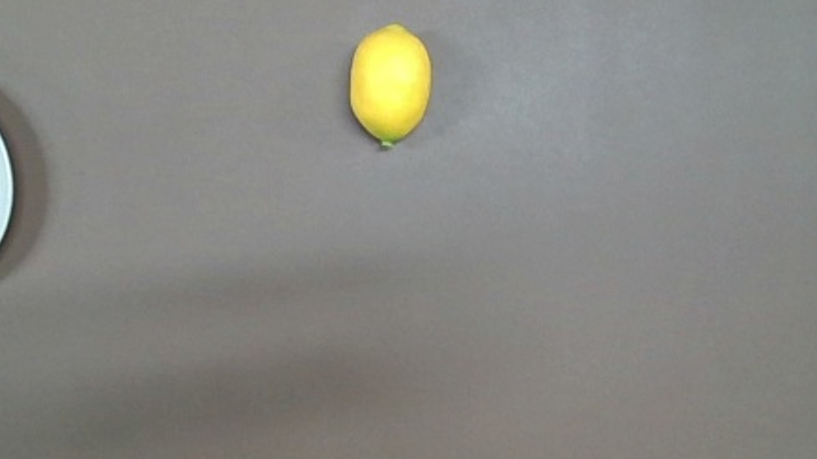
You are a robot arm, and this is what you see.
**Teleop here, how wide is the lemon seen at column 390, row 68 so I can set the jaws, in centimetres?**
6.0 centimetres

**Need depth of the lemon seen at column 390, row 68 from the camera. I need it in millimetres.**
538 millimetres

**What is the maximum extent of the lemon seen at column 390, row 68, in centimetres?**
9.2 centimetres

